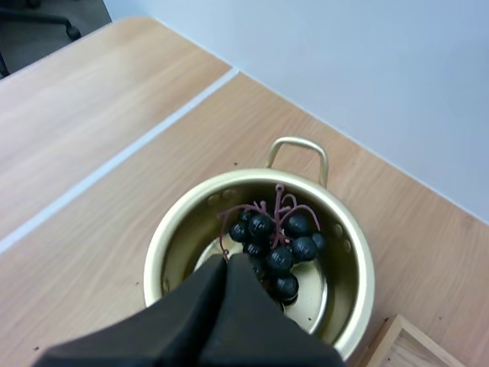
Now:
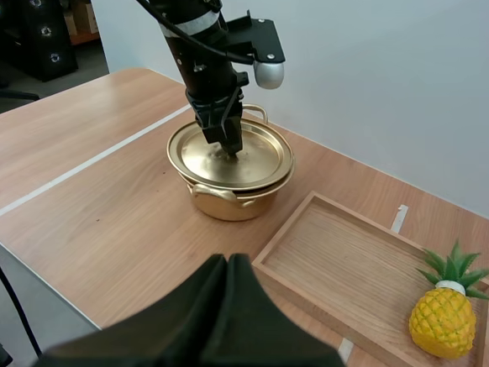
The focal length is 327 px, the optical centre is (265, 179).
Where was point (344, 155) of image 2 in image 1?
[456, 206]
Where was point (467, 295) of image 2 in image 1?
out of view
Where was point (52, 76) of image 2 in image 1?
out of view
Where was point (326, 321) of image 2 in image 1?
out of view
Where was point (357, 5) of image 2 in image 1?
out of view
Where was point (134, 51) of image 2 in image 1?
out of view
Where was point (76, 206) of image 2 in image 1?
[9, 314]
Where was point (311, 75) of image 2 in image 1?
[423, 71]
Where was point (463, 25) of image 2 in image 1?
out of view
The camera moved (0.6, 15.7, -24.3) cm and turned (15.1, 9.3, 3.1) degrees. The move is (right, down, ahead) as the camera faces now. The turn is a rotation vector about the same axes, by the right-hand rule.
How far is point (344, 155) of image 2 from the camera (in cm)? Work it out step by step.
In image 1: (456, 206)
Lens distortion: small
Corrected for the turn = (456, 206) rotated by (-15.1, -9.3, -3.1) degrees = (401, 282)
Shift in y = 282 − 155 = 127 px
Pixels from centre = 282 − 179 = 103 px
Depth = (focal length × move down − pixels from centre × move ahead) ÷ shift = (327 × 15.7 − 103 × (-24.3)) ÷ 127 = (5133.9 − (-2502.9)) ÷ 127 = 7636.8 ÷ 127 = 60.1 cm
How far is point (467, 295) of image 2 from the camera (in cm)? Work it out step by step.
In image 1: out of view, so can't triangulate
Estimated depth ≈ 35.5 cm
